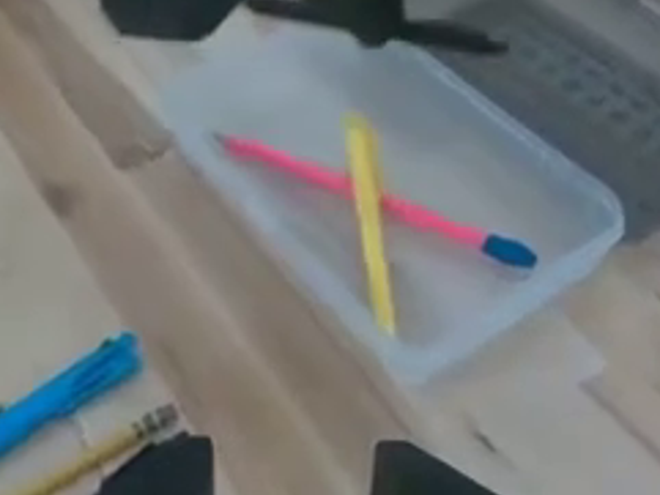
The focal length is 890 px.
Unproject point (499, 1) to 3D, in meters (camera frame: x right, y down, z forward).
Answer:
(0.101, -0.151, 0.582)

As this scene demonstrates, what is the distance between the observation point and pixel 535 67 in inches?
21.40

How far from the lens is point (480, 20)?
57.0cm

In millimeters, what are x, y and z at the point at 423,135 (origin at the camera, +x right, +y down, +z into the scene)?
(48, -60, 504)

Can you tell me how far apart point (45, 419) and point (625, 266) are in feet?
0.938

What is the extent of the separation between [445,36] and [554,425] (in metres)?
0.261

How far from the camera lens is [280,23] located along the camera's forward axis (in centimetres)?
57.0

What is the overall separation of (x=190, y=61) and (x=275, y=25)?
59mm

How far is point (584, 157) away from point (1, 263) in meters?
0.311

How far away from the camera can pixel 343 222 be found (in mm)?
465

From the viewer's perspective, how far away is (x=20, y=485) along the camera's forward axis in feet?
1.197

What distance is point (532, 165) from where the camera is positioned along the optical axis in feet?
1.507

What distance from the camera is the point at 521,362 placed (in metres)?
0.417

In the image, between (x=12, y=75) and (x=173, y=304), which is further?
(x=12, y=75)

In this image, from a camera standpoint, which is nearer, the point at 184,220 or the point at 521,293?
the point at 521,293

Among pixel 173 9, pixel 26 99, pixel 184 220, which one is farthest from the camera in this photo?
pixel 26 99

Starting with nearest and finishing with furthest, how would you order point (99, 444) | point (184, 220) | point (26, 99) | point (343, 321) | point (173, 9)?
1. point (173, 9)
2. point (99, 444)
3. point (343, 321)
4. point (184, 220)
5. point (26, 99)

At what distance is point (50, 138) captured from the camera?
0.506 m

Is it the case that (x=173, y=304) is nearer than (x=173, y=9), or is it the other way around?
(x=173, y=9)

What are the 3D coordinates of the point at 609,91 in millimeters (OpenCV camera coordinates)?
(152, -86, 529)

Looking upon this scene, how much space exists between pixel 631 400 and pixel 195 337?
19.7 centimetres

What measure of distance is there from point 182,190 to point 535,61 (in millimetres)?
220

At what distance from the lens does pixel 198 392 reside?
1.312 feet
